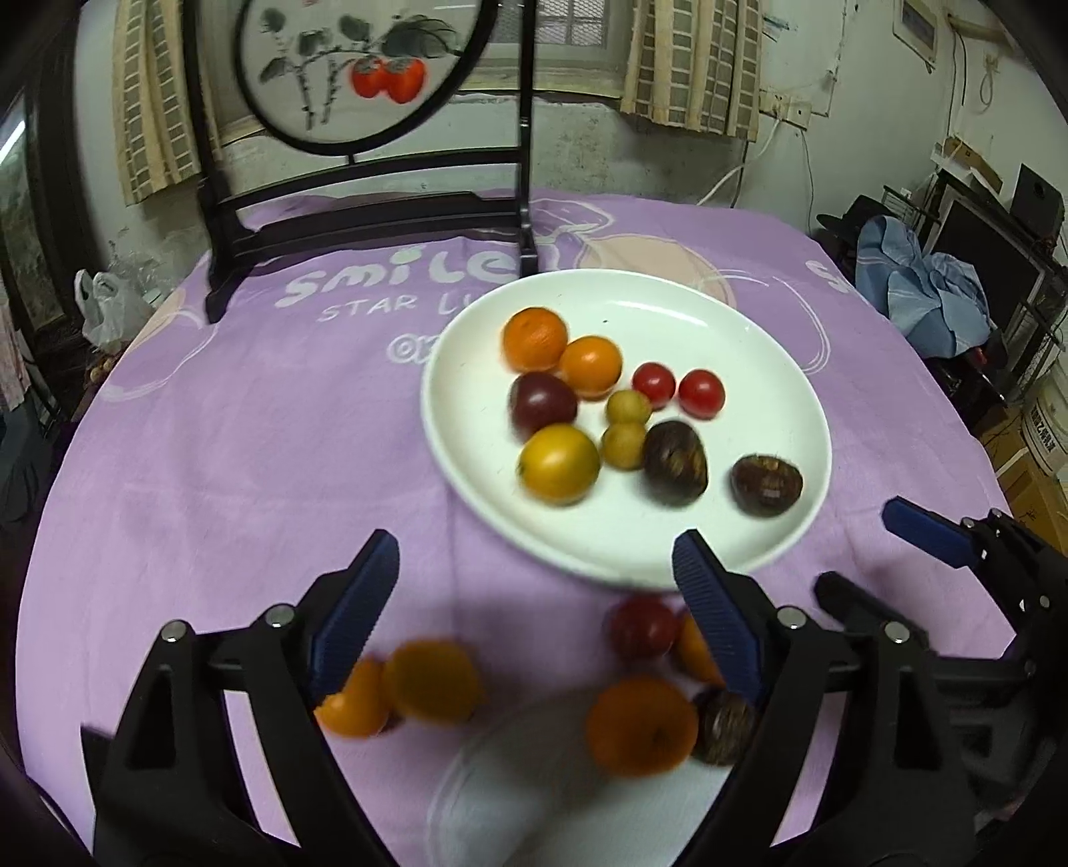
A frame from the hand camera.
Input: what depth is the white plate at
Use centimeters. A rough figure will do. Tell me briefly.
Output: The white plate sits 28 cm from the camera.
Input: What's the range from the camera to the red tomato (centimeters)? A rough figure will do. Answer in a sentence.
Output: Seen from the camera, the red tomato lies at a depth of 15 cm.
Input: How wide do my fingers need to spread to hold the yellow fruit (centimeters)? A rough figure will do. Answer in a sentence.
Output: The span of the yellow fruit from edge to edge is 4 cm.
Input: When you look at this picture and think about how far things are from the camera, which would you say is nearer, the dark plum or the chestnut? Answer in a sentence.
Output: Comparing how far the dark plum and the chestnut are from the camera, the nearer is the chestnut.
